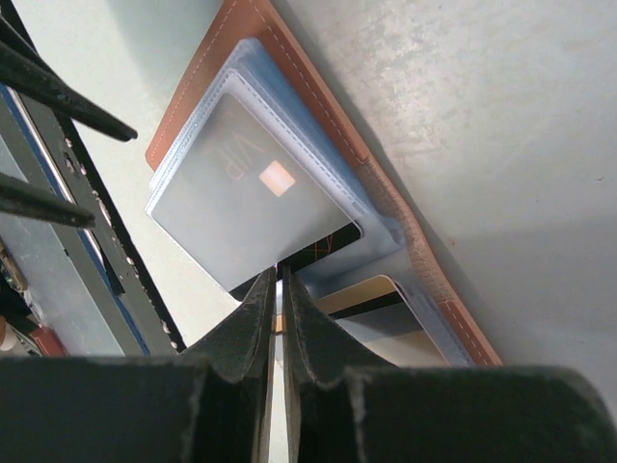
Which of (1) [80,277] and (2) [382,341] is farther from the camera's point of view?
(1) [80,277]

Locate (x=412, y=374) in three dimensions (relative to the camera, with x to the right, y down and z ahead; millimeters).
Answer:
(8, 11, 33)

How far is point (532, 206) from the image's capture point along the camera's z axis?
0.304ft

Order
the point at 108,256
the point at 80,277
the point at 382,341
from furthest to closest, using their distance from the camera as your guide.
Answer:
the point at 80,277 → the point at 108,256 → the point at 382,341

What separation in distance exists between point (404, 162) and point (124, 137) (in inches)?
3.34

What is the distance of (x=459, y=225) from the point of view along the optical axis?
0.347 feet

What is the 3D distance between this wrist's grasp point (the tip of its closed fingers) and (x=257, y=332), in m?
0.060

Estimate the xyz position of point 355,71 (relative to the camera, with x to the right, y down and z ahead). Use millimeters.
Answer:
(11, -40, 104)

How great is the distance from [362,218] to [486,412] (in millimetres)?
83

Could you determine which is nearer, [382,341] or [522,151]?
[522,151]

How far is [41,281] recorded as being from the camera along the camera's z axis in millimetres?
479

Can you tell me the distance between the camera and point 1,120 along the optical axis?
0.958 feet

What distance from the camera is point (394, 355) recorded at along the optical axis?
130mm

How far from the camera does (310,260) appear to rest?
0.134 m

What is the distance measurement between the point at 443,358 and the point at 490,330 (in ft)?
0.048

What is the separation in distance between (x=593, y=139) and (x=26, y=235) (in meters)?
0.488

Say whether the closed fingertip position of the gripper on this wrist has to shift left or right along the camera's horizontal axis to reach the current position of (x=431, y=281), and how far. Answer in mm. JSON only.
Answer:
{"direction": "right", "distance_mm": 43}

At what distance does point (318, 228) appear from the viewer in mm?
123

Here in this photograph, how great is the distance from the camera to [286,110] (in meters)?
0.108

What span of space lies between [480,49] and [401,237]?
0.048 metres

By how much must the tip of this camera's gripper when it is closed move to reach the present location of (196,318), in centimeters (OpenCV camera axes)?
(-5.6, 3.4, 9.2)

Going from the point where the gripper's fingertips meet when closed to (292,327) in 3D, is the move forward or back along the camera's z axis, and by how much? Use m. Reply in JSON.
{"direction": "back", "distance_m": 0.056}

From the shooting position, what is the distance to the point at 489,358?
11.2 cm

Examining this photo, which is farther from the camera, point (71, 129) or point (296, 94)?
point (71, 129)

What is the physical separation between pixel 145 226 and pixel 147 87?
3.51 inches

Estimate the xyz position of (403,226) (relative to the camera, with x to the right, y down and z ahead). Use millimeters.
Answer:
(25, -1, 112)

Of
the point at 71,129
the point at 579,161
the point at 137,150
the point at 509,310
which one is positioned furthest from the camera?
the point at 71,129
